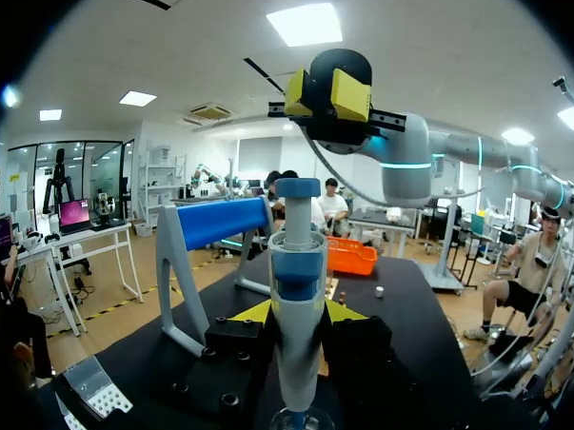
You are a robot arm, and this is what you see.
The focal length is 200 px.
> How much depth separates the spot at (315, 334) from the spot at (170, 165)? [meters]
The spot at (170, 165) is farther by 4.04 m.
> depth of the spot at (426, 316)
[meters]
Somewhere near 0.40 m.
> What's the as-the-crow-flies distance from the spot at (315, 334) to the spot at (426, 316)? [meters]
roughly 0.51 m
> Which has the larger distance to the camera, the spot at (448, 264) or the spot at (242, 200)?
The spot at (448, 264) is deeper.
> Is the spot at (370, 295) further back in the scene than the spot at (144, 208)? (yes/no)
No
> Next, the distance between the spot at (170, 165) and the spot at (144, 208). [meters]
Roughly 1.20 m in a straight line.
